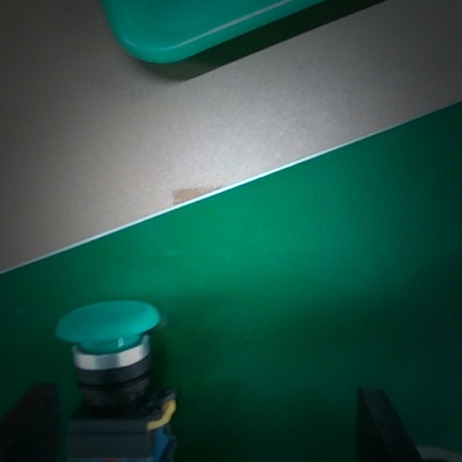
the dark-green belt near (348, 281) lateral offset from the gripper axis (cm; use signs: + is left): -5.2
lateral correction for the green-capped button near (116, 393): left
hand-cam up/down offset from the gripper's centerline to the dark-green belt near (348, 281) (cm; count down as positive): -2.8
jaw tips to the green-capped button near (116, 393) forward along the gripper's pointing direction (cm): 1.8
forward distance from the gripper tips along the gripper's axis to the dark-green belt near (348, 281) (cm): 4.4
